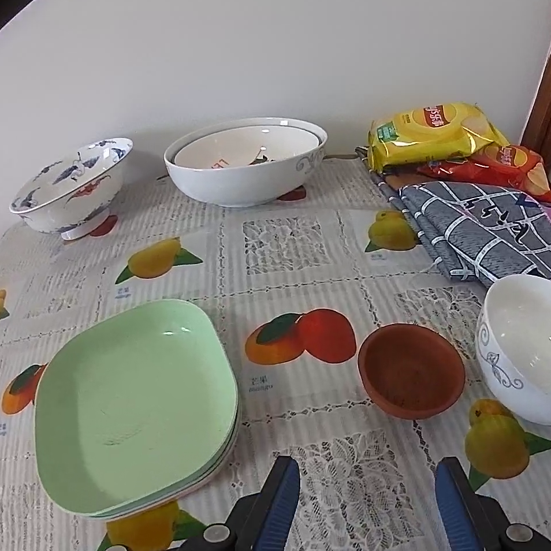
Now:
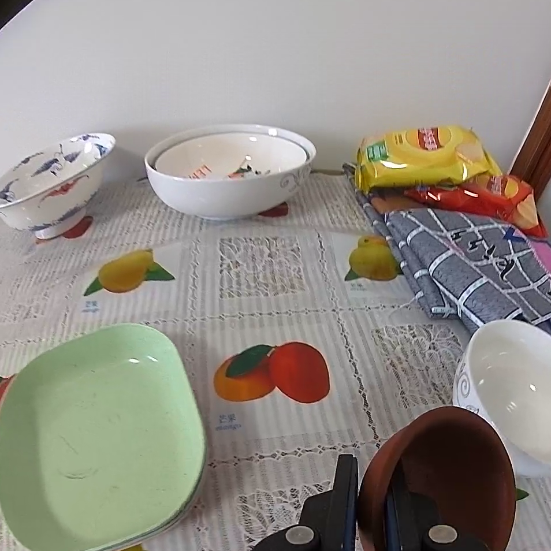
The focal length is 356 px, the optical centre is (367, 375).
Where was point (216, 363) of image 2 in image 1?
[247, 332]
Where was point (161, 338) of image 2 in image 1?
[194, 310]
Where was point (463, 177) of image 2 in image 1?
[472, 149]
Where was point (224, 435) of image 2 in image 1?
[257, 396]
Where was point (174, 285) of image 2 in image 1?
[202, 267]
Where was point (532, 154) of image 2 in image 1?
[539, 126]
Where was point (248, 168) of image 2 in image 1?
[263, 158]
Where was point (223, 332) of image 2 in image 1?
[252, 305]
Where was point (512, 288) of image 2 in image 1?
[528, 250]
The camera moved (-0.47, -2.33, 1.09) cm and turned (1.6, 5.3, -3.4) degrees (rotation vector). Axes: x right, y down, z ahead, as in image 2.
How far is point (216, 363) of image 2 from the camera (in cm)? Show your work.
In image 1: (247, 332)
Lens distortion: too large to triangulate
Estimated depth ≈ 24.2 cm
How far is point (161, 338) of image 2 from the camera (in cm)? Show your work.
In image 1: (194, 310)
Lens distortion: too large to triangulate
Estimated depth ≈ 19.8 cm
